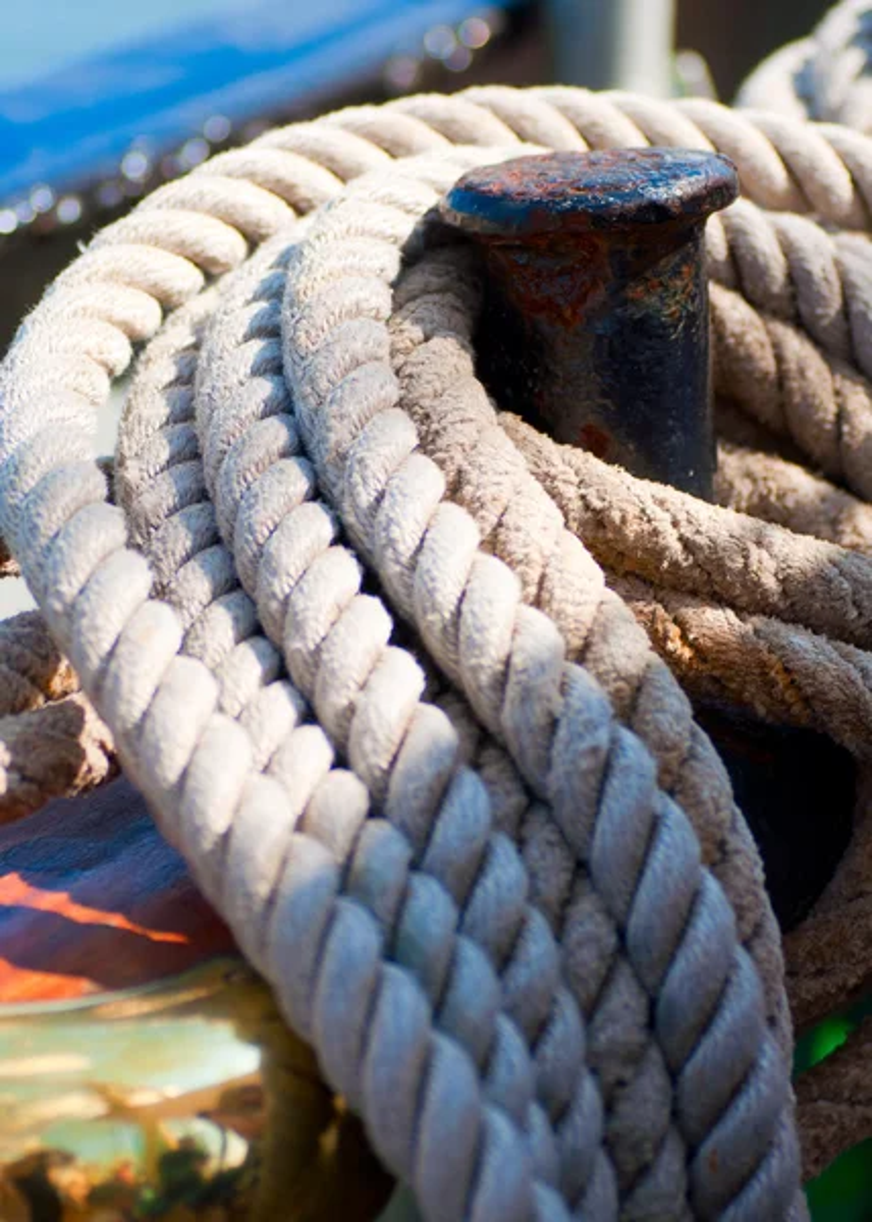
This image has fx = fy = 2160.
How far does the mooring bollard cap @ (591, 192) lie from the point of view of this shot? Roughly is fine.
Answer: 108 cm.
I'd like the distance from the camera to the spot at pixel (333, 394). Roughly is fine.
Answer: Maybe 109 cm.
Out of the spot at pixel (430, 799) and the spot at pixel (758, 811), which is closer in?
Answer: Closer: the spot at pixel (430, 799)
